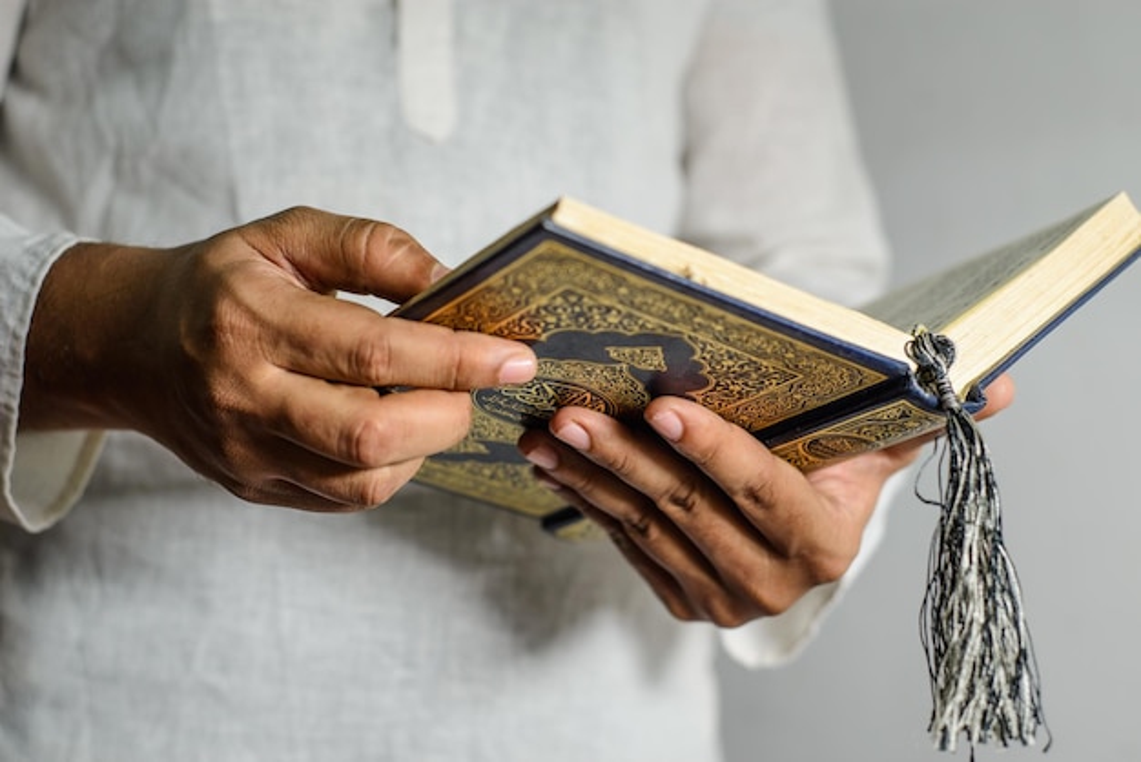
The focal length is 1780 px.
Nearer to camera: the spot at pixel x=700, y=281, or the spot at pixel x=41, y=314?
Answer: Between the spot at pixel x=700, y=281 and the spot at pixel x=41, y=314, the one more in the foreground is the spot at pixel x=700, y=281.
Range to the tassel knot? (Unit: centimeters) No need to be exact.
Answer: The tassel knot appears at a camera distance of 57 cm.
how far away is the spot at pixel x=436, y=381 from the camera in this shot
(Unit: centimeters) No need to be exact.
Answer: The depth of the spot at pixel x=436, y=381 is 55 cm.
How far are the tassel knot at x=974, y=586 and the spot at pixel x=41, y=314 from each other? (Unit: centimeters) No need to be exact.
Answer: Measured in 3D, the distance from the tassel knot at x=974, y=586 to the spot at pixel x=41, y=314 is 33 cm.
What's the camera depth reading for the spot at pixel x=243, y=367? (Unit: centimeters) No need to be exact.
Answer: In this image, the depth of the spot at pixel x=243, y=367 is roughly 55 cm.
